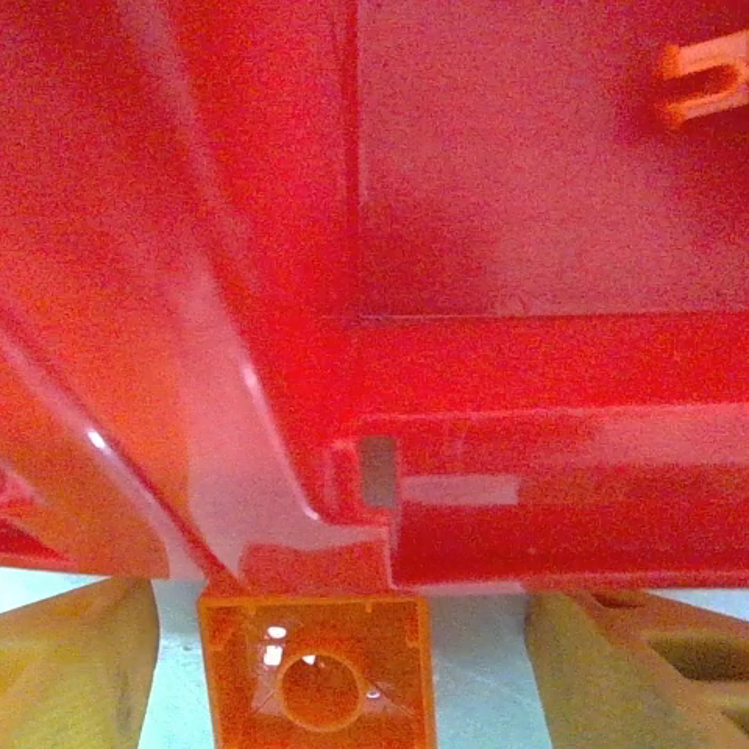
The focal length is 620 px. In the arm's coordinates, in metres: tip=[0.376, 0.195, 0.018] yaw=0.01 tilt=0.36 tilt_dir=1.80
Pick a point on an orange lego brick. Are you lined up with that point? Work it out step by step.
Orange lego brick: pixel (315, 679)
Spot straight below the gripper: (341, 607)
Offset right in the image ≈ -0.003 m
Offset up in the image ≈ -0.006 m
Image right, in the arm's axes = (cos(yaw), sin(yaw)) = (cos(0.01), sin(0.01)) = (1.000, 0.010)
Image up, in the arm's axes = (-sin(yaw), cos(yaw)) = (-0.010, 1.000)
Move = offset right · image right + offset up · image up = -0.003 · (1.000, 0.010) + (-0.006) · (-0.010, 1.000) = (-0.003, -0.006) m
Target = tip + move = (0.376, 0.195) + (-0.003, -0.006) = (0.373, 0.189) m
Distance to move = √((-0.003)² + (-0.006)²) = 0.007 m
Lined up (within 0.02 m)? 0.007 < 0.02, so yes
